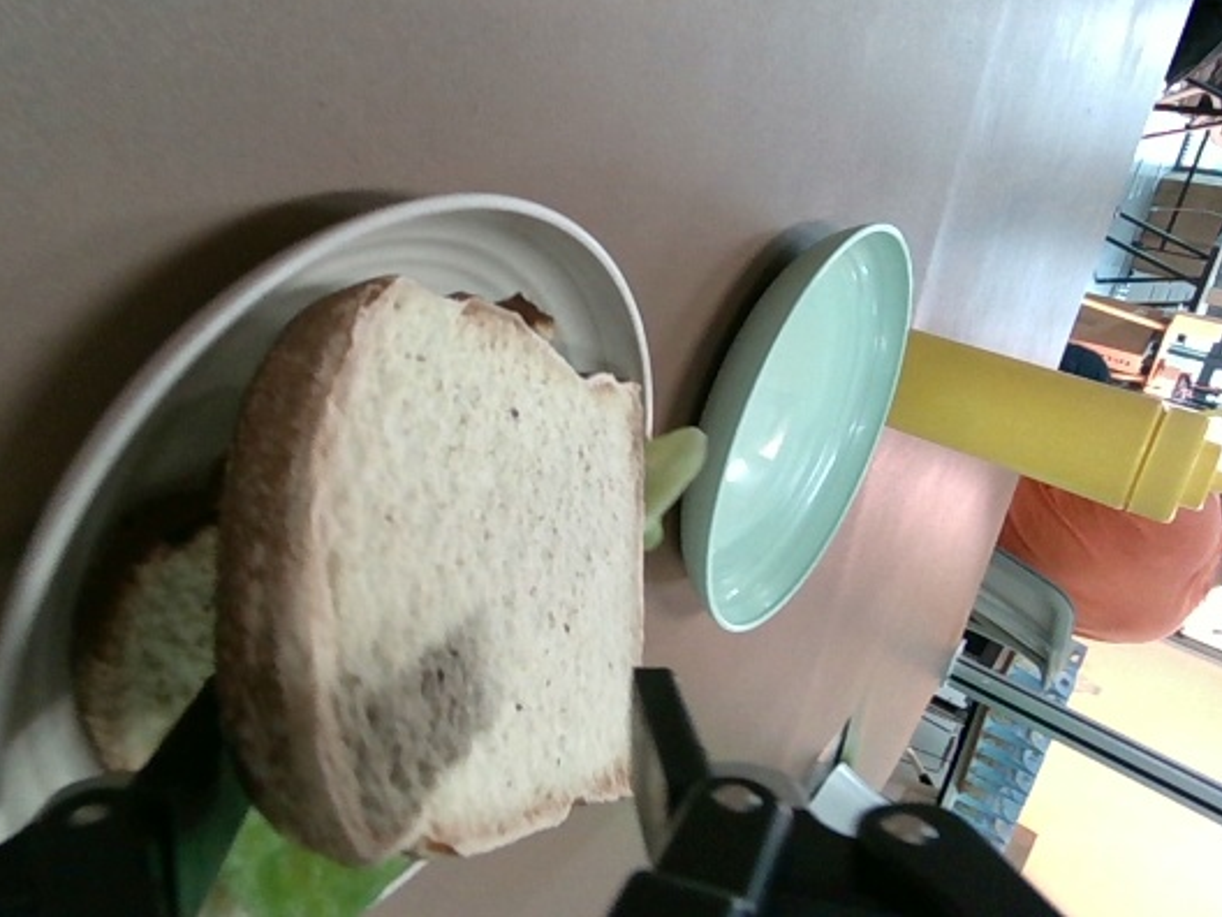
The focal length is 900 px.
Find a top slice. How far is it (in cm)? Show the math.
Position in the image: (452, 547)
Opposite edges: (424, 850), (435, 292)
Span in pixels = √((435 − 424)² + (850 − 292)²) = 558 px
Physical span ≈ 9.4 cm
Distance from the camera = focal length × physical span ÷ span in pixels = 900 × 9.4 ÷ 558 = 15.2 cm
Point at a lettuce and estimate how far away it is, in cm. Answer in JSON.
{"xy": [299, 878], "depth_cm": 20.0}
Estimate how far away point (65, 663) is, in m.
0.171
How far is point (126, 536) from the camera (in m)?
0.173
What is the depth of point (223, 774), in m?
0.140
